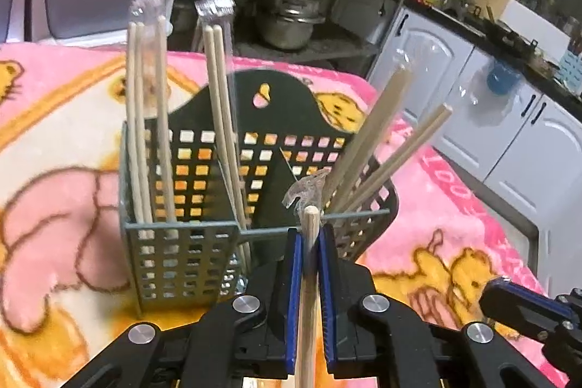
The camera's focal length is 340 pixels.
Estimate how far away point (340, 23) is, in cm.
175.3
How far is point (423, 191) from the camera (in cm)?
45.7
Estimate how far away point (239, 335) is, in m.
0.071
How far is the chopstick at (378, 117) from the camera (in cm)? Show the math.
True size ≈ 11.7 cm
Opposite edges: (330, 199), (409, 67)
Size in the image = √((409 - 330)² + (199 - 67)²) = 154 px
Depth = focal length × true size / size in the image = 340 × 11.7 / 154 = 25.8 cm
